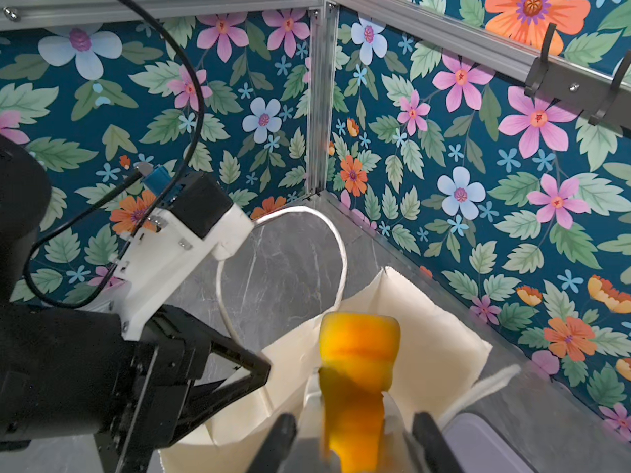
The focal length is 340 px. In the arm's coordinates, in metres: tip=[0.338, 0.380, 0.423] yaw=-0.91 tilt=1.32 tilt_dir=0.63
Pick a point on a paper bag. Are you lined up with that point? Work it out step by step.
Paper bag: at (442, 356)
Going straight down, the gripper lands at: (345, 435)
Error right in the image ≈ 0.090 m
Error up in the image ≈ 0.105 m
Image right, in the arm's axes = (cos(yaw), sin(yaw)) = (cos(-0.91), sin(-0.91)) = (0.614, -0.790)
Image up, in the arm's axes = (-sin(yaw), cos(yaw)) = (0.790, 0.614)
Move = error right · image right + error up · image up = 0.090 · (0.614, -0.790) + 0.105 · (0.790, 0.614) = (0.138, -0.007) m
Goal = tip + move = (0.338, 0.380) + (0.138, -0.007) = (0.476, 0.373) m
Distance to move = √(0.138² + (-0.007)²) = 0.138 m
Lined up (within 0.02 m)? 0.138 ≥ 0.02, so no
